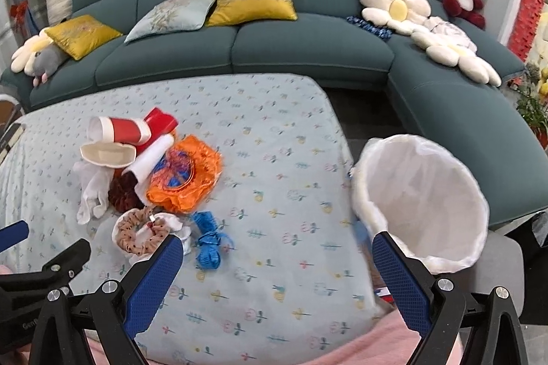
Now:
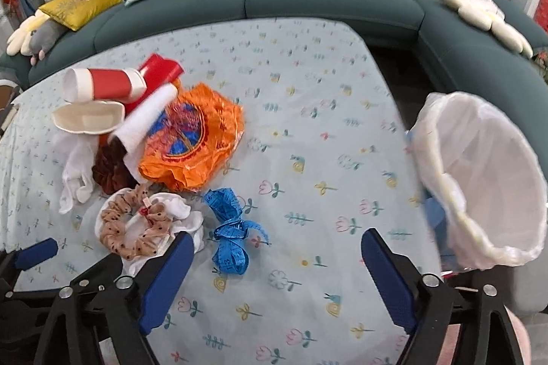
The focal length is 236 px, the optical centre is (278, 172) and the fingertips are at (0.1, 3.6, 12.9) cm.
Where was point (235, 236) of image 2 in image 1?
[212, 242]
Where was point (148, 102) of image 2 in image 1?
[153, 147]
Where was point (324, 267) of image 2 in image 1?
[273, 267]
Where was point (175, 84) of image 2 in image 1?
[172, 133]
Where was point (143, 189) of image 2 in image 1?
[149, 210]
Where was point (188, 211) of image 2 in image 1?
[181, 226]
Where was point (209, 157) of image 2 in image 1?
[196, 190]
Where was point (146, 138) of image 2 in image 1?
[151, 174]
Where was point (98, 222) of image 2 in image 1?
[114, 231]
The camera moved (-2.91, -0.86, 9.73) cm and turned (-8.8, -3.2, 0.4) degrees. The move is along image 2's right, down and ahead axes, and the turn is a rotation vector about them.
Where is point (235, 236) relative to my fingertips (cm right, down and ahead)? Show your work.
Same point in image 1: (212, 242)
Lens distortion: too large to triangulate
Depth ≈ 18.1 cm
Right of the camera ≈ -3.5 cm
Down from the camera ≈ 5.1 cm
From the fingertips = (right, down, depth) − fingertips = (-3.5, 5.1, 18.1) − (0.1, 3.6, 12.9) = (-3.6, 1.5, 5.2) cm
Between the fingers? no
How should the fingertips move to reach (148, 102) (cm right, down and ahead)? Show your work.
Same point in image 1: (153, 147)
Lens distortion: significant, but it mostly cancels in the depth
With the camera's turn undone = (153, 147) rotated by (8.8, 3.2, -0.4) degrees = (166, 112)
Disparity in x = 166 − 148 = 18 px
Pixels from centre = 166 − 278 = -112 px
Depth = (focal length × move right − pixels from centre × move ahead) / disparity = (236 × (-2.91) − (-112) × 9.73) / 18 = (-686.76 − (-1089.76)) / 18 = 403 / 18 = 22.4 cm
Right of the camera ≈ -14.4 cm
Down from the camera ≈ -7.7 cm
From the fingertips = (right, down, depth) − fingertips = (-14.4, -7.7, 22.4) − (0.1, 3.6, 12.9) = (-14.5, -11.3, 9.5) cm
Between the fingers? no
